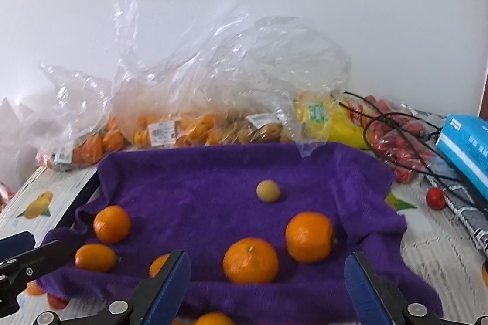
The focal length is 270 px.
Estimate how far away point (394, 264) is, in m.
0.183
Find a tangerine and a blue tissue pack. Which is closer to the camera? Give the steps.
Tangerine: pixel (250, 261), depth ≈ 19.1 cm
Blue tissue pack: pixel (485, 165), depth ≈ 24.5 cm
Comparison: 19.1 < 24.5
Answer: tangerine
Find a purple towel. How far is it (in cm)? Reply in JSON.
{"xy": [192, 200], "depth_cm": 30.1}
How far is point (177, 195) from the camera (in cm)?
30.9
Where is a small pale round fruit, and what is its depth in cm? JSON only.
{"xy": [267, 188], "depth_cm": 28.5}
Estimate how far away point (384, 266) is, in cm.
17.7
